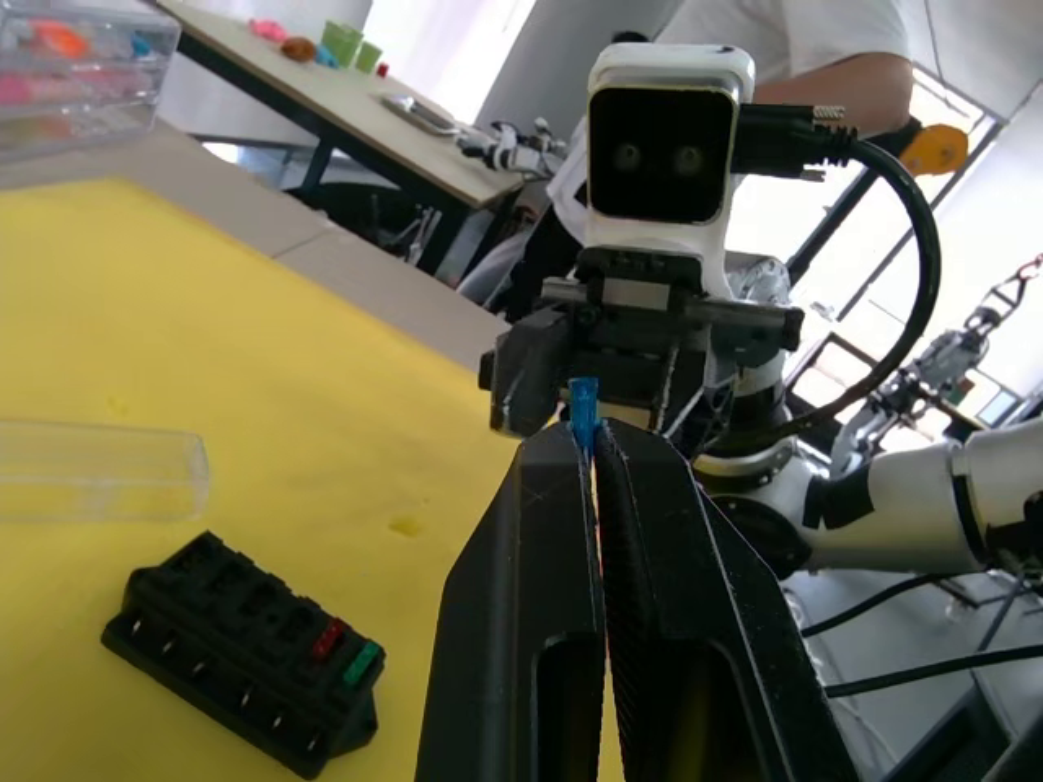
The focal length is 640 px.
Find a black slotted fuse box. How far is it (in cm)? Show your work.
Location: (246, 650)
Edges: (132, 572), (373, 733)
Size in pixels = √((373 - 132)² + (733 - 572)²) = 290 px
Physical size ≈ 10.5 cm
Depth = focal length × physical size / size in pixels = 640 × 10.5 / 290 = 23.2 cm
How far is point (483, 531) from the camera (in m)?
0.072
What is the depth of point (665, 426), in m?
0.193
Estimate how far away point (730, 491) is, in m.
0.364
